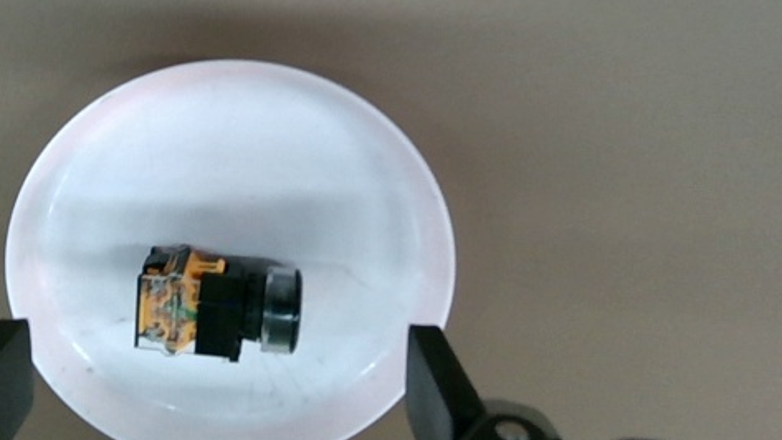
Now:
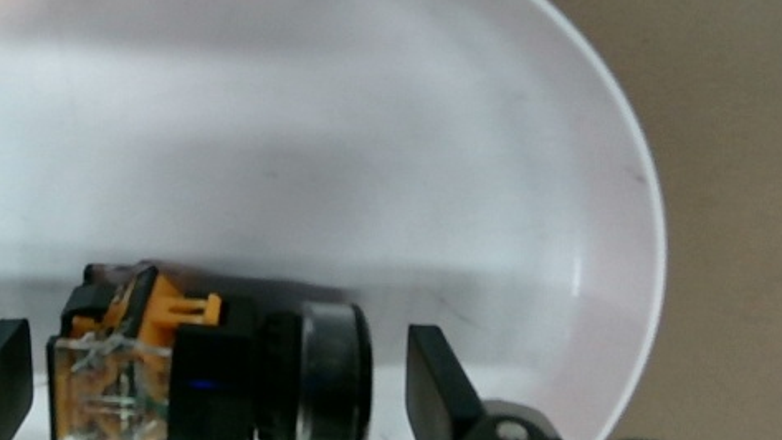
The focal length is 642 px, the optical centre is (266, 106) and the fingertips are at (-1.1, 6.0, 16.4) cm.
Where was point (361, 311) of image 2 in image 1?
[298, 271]
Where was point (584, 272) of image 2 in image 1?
[421, 248]
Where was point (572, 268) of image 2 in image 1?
[415, 247]
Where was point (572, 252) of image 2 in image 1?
[415, 238]
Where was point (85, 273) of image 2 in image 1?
[151, 250]
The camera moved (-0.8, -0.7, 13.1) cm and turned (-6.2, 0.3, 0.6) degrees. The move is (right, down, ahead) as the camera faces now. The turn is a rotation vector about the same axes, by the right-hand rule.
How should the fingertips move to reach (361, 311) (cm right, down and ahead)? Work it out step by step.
Same point in image 1: (298, 271)
Lens distortion: small
Without the rotation = (298, 271) rotated by (6.2, -0.3, -0.6) degrees = (295, 198)
Disparity in y = 198 − 311 = -113 px
Pixels from centre = 198 − 106 = 92 px
Depth = (focal length × move down − pixels from centre × move ahead) / disparity = (642 × (-0.7) − 92 × 13.1) / (-113) = (-449.4 − 1205.2) / (-113) = -1654.6 / (-113) = 14.6 cm
Right of the camera = (x − centre x) × depth / focal length = (361 − 266) × 14.6 / 642 = 2.2 cm
Down from the camera = (y − centre y) × depth / focal length = (311 − 106) × 14.6 / 642 = 4.7 cm
From the fingertips = (right, down, depth) − fingertips = (2.2, 4.7, 14.6) − (-1.1, 6.0, 16.4) = (3.3, -1.3, -1.8) cm
Is that point where the fingertips would close? maybe
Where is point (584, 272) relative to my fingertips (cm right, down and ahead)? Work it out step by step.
Same point in image 1: (421, 248)
Lens distortion: small
Without the rotation = (421, 248) rotated by (6.2, -0.3, -0.6) degrees = (416, 175)
Disparity in x = 416 − 584 = -168 px
Pixels from centre = 416 − 266 = 150 px
Depth = (focal length × move right − pixels from centre × move ahead) / disparity = (642 × (-0.8) − 150 × 13.1) / (-168) = (-513.6 − 1965) / (-168) = -2478.6 / (-168) = 14.8 cm
Right of the camera = (x − centre x) × depth / focal length = (584 − 266) × 14.8 / 642 = 7.3 cm
Down from the camera = (y − centre y) × depth / focal length = (272 − 106) × 14.8 / 642 = 3.8 cm
From the fingertips = (right, down, depth) − fingertips = (7.3, 3.8, 14.8) − (-1.1, 6.0, 16.4) = (8.4, -2.2, -1.6) cm
Is that point where the fingertips would close? no
